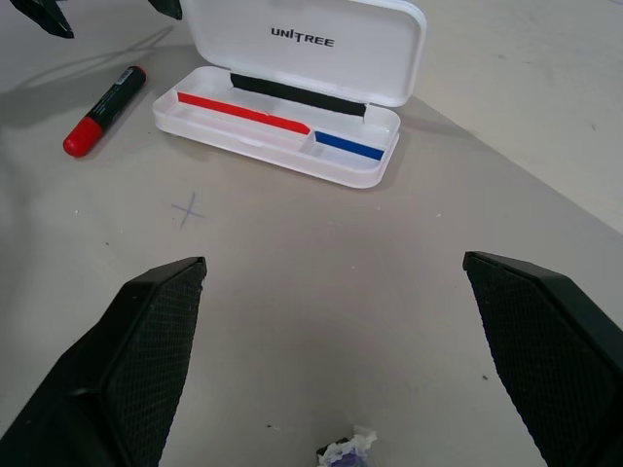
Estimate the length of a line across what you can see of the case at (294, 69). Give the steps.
Real size ~ 18.4 cm
Edges: (195, 42), (404, 101)
Apparent size = sqrt((404 - 195)**2 + (101 - 42)**2) = 217 px
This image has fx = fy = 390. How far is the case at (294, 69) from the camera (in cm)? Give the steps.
Distance from the camera = focal length * real size / apparent size = 390 * 18.4 / 217 = 33.1 cm
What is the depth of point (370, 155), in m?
0.296
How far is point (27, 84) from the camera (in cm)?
35.6
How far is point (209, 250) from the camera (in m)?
0.236
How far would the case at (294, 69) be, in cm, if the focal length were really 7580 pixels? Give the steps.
Distance from the camera = focal length * real size / apparent size = 7580 * 18.4 / 217 = 642.7 cm
